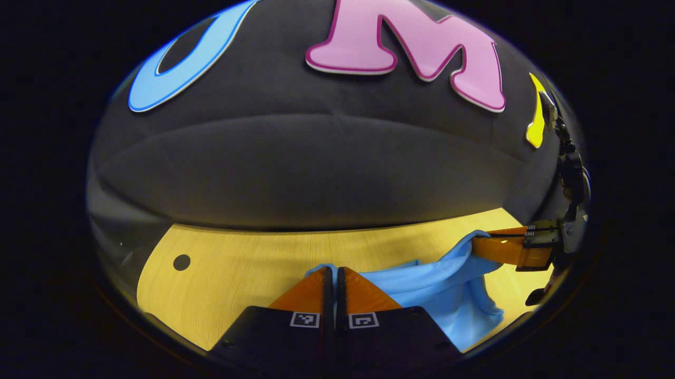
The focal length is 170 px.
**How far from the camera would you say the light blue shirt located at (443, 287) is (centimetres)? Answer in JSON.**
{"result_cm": 17.7}

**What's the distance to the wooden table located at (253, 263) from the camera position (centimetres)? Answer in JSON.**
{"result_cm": 25.6}

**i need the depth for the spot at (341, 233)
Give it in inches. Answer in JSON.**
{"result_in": 13.2}

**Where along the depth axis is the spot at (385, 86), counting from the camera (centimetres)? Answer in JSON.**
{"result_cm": 15.9}

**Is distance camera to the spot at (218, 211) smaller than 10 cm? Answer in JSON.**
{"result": false}

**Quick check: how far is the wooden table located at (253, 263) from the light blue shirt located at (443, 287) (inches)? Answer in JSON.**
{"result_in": 12.6}

